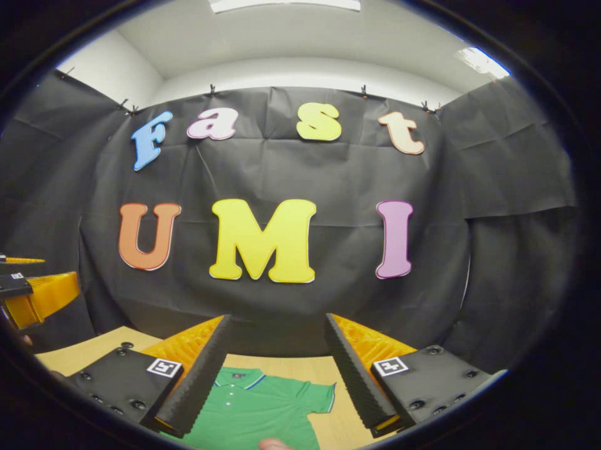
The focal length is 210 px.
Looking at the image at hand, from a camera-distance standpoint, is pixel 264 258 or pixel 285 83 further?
pixel 285 83

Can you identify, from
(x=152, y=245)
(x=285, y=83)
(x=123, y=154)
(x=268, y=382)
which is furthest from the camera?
(x=285, y=83)

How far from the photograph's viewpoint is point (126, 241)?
577mm

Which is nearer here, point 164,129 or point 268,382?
point 268,382

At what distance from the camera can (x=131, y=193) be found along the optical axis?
24.42 inches

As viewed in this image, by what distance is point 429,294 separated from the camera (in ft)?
2.108

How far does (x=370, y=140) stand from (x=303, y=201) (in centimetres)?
45.0

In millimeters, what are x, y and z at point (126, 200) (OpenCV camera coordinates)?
(-735, -130, 610)

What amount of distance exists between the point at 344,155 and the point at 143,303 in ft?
3.397

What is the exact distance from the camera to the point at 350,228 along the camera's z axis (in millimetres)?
668

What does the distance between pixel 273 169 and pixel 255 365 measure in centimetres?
80.1

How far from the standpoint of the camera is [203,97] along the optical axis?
753 millimetres

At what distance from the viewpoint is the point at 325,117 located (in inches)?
30.76

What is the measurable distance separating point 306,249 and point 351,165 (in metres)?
0.404

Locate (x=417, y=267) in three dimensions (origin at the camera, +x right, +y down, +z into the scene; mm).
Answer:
(452, 178, 656)

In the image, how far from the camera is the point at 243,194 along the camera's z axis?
2.197 ft

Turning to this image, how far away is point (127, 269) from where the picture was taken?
55.4 cm

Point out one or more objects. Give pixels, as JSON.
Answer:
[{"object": "shirt", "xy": [257, 409]}]
